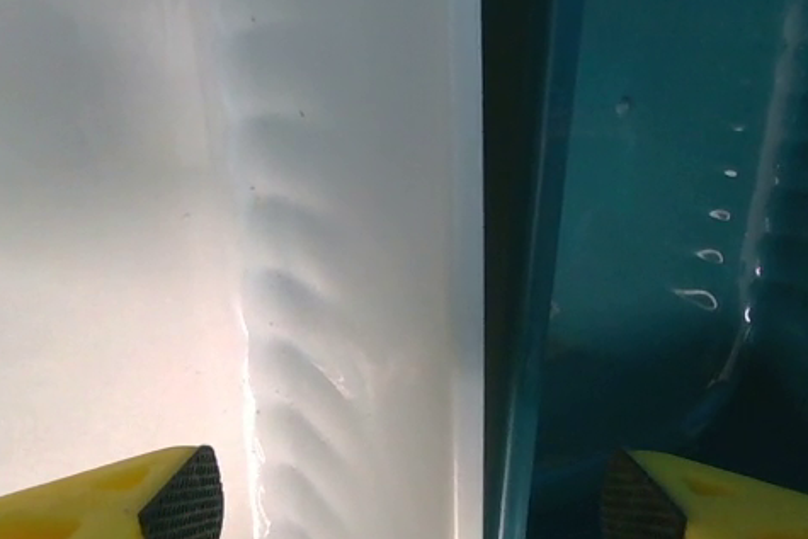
**Question:** Across the image, toward the dark teal tray at (676, 87), which way does the white tray at (65, 172) need to go? Left or right?
**Answer:** right

**Question:** Hey, if I want the gripper to line up with the dark teal tray at (676, 87), should it head down or up in the picture?
**Answer:** up

**Question:** The white tray at (65, 172) is where the dark teal tray at (676, 87) needs to go. Does it have to move closer to the camera or farther from the camera?
**Answer:** closer

